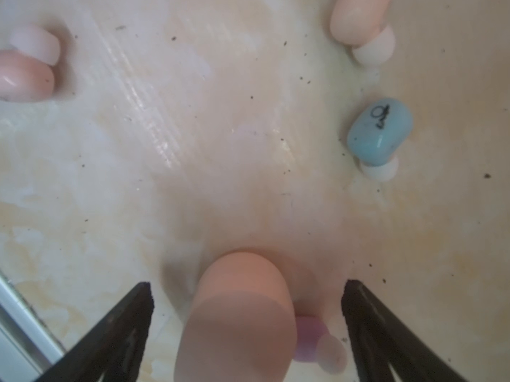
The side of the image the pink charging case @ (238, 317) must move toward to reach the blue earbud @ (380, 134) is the right.
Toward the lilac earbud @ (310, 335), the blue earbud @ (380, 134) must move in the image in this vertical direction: down.
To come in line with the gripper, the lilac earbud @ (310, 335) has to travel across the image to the left.
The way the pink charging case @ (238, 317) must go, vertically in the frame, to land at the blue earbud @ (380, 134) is up.
